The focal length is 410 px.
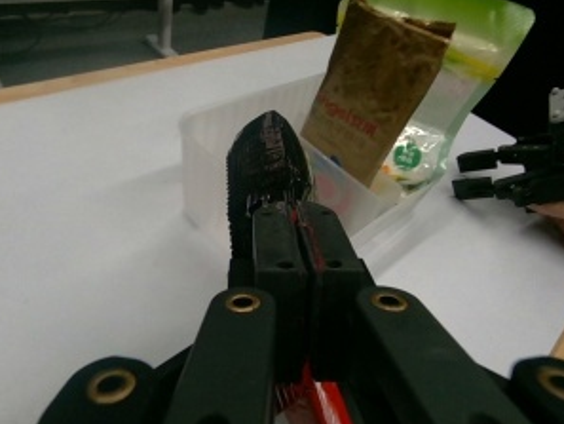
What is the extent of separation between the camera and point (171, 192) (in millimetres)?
374

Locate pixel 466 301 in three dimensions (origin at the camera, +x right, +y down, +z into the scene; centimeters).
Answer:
(16.0, 7.8, 37.1)

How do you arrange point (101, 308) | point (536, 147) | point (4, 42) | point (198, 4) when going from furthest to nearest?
1. point (198, 4)
2. point (4, 42)
3. point (536, 147)
4. point (101, 308)

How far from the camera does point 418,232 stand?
1.374 feet

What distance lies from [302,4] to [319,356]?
1.61 metres

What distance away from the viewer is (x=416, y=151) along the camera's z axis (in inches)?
15.19

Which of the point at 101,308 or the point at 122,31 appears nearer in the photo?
the point at 101,308

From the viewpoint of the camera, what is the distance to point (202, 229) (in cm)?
34.6

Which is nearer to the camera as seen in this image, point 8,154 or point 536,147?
point 8,154

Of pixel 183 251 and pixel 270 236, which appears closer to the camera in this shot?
pixel 270 236

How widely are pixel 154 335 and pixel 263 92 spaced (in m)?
0.21

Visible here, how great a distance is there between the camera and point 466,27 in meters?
0.35

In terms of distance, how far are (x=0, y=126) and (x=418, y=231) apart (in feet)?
1.38

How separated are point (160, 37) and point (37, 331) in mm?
1824

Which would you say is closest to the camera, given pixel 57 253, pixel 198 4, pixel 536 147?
pixel 57 253

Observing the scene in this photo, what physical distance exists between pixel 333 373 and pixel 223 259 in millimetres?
258

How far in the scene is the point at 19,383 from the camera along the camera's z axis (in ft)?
0.77

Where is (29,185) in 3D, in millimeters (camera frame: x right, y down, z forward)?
(-217, -23, 337)

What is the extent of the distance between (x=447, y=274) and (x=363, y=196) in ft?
0.39

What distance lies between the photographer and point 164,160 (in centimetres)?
40.0

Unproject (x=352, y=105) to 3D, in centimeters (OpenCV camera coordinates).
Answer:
(5.4, -8.3, 32.7)

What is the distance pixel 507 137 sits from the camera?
60.5 cm

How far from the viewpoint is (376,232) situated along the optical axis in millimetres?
383
